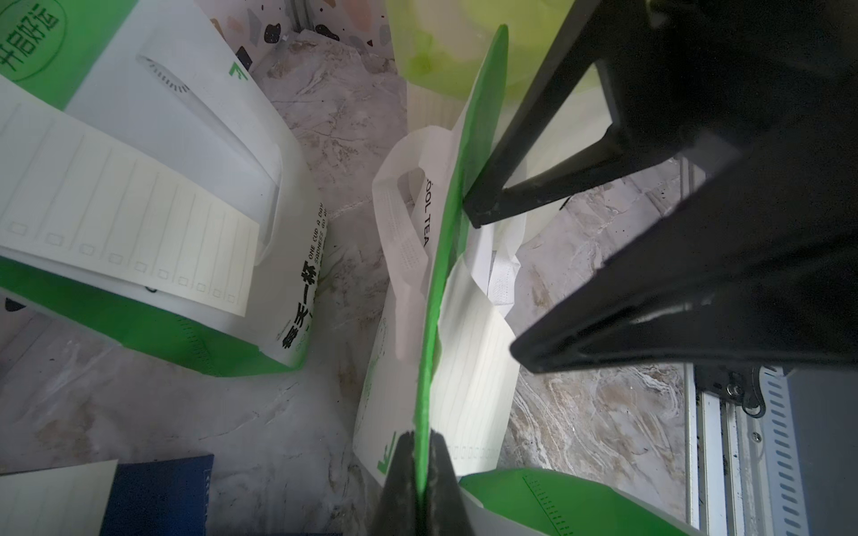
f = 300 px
**Question:** Operator check: the cream-white ruled paper receipt at (99, 211) left or right of TCP?
**Answer:** Left

**Question:** Tell me the along-axis distance from the gripper's tips to the cream-white ruled paper receipt at (99, 211).
**Answer:** Roughly 8.0 centimeters

